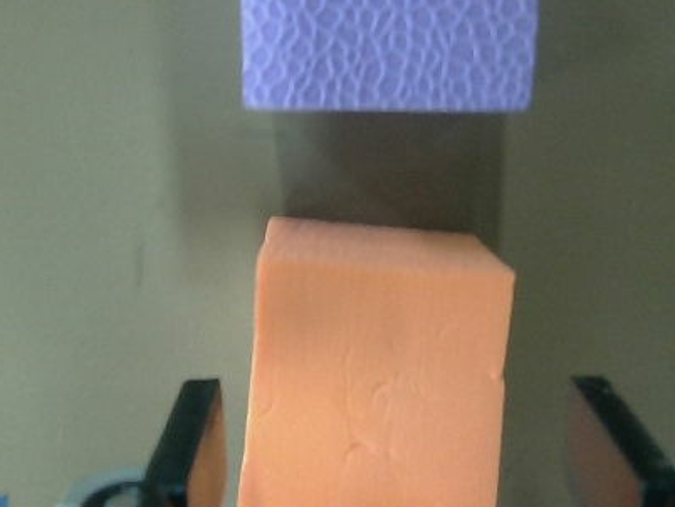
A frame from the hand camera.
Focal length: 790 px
<question>Find the depth of the orange block located at (x=375, y=376). Use mm. Answer in a sentence.</question>
<answer>Measured from the camera, the orange block located at (x=375, y=376) is 185 mm away.</answer>
<question>Given the surface at (x=34, y=460) and the surface at (x=415, y=371), return the one closer to the camera. Answer in a sentence.</question>
<answer>In the comparison between the surface at (x=34, y=460) and the surface at (x=415, y=371), the closer to the camera is the surface at (x=415, y=371).</answer>
<question>I'd like to know the distance between the surface at (x=450, y=297) and the orange block located at (x=375, y=376). Use mm. Answer in a sentence.</question>
<answer>Measured point to point, the surface at (x=450, y=297) and the orange block located at (x=375, y=376) are 26 mm apart.</answer>
<question>Estimate how far from the lens the surface at (x=345, y=358) is. Use mm. Answer in a sentence.</question>
<answer>From the viewpoint of this photo, the surface at (x=345, y=358) is 184 mm away.</answer>
<question>Give an estimate of the distance between the surface at (x=439, y=234) and the surface at (x=183, y=219). Use mm. Answer in a sentence.</question>
<answer>The distance from the surface at (x=439, y=234) to the surface at (x=183, y=219) is 73 mm.</answer>
